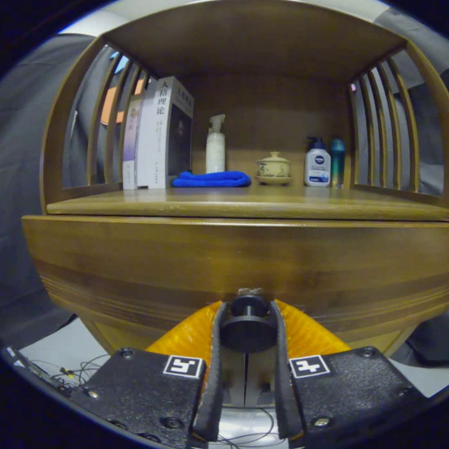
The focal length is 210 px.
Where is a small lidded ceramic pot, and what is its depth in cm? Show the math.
Location: (274, 167)
Opposite edges: (258, 168), (290, 168)
Size in the image = 290 - 258 = 32 px
Physical size: about 6.9 cm
Depth = focal length * physical size / size in the image = 210 * 6.9 / 32 = 45.3 cm
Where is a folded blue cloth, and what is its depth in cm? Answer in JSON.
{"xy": [213, 179], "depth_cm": 36.9}
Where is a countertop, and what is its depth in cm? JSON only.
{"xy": [252, 207], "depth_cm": 15.2}
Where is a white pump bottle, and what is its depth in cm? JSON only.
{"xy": [317, 162], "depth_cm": 46.4}
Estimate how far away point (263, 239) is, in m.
0.135
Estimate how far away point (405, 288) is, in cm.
14.9
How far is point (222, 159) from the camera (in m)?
0.459
